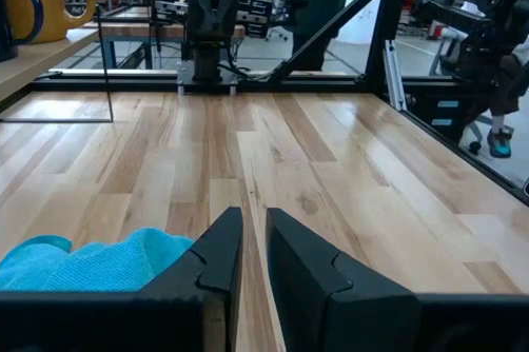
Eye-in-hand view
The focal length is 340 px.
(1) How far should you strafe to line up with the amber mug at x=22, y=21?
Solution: left 237 mm
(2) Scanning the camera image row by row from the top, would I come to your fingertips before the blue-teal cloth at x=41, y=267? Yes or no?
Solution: yes
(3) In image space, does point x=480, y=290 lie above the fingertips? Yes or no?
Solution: no
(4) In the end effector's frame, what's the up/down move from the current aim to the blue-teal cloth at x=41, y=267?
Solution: down 92 mm
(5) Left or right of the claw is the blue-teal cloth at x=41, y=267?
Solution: left
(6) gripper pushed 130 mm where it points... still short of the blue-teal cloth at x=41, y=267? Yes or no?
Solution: no
